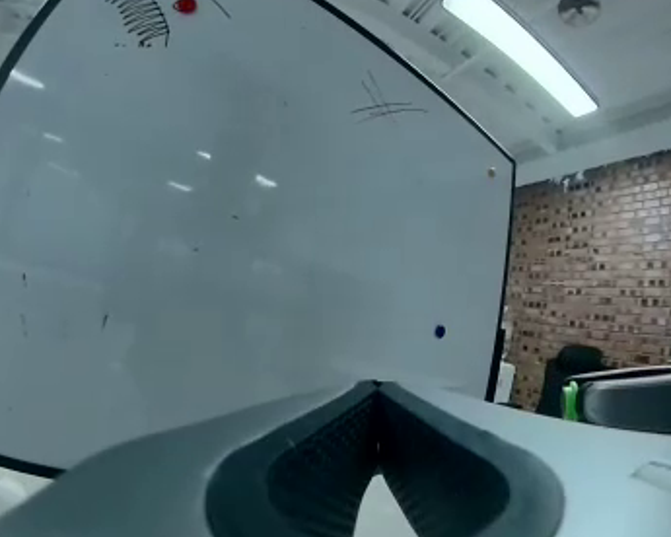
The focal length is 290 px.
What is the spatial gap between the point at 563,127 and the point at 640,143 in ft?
2.48

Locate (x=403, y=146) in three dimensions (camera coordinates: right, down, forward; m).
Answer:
(0.141, -0.259, 0.578)

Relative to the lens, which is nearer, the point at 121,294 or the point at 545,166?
the point at 121,294

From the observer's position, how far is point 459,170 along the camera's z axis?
682 mm

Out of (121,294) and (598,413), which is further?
(121,294)

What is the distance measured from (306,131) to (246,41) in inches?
7.17

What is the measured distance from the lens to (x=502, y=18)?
0.92m

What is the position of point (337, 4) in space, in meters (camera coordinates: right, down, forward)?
(-0.036, -1.508, 1.323)

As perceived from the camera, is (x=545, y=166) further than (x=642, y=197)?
Yes

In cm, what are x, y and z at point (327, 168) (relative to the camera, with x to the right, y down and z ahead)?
(-1.6, -17.2, 49.0)

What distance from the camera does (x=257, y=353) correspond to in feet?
1.45

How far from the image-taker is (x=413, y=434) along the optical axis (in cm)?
8.5

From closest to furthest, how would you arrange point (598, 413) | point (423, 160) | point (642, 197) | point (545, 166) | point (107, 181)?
point (598, 413)
point (107, 181)
point (423, 160)
point (642, 197)
point (545, 166)

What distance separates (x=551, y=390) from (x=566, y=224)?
50.68 inches

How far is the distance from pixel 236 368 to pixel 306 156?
350mm

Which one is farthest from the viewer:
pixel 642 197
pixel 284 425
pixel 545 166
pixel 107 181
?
pixel 545 166

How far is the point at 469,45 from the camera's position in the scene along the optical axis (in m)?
1.52

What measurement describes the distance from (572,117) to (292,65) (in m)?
2.67

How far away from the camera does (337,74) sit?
0.49 metres

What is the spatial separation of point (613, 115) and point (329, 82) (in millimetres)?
2591

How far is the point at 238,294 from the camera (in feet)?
1.39

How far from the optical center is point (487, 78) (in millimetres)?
1717

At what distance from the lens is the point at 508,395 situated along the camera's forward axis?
2.01m
